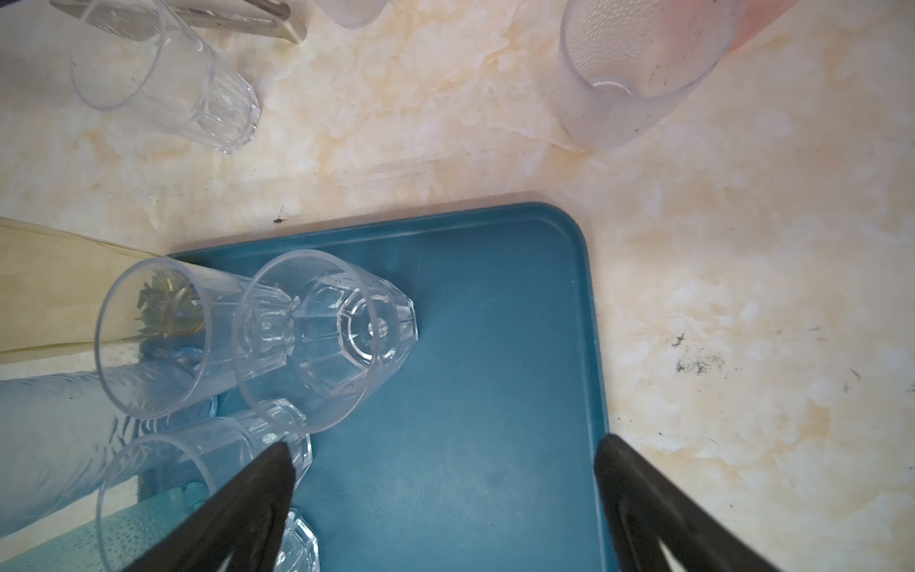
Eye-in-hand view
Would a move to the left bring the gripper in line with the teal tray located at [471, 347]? No.
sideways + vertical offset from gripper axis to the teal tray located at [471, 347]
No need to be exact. To line the gripper up with the teal tray located at [471, 347] in its own frame, it should move 2 cm to the right and 6 cm down.
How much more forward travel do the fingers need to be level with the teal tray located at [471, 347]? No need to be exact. In the gripper's forward direction, the gap from the tips to the teal tray located at [471, 347] measures 13 cm.
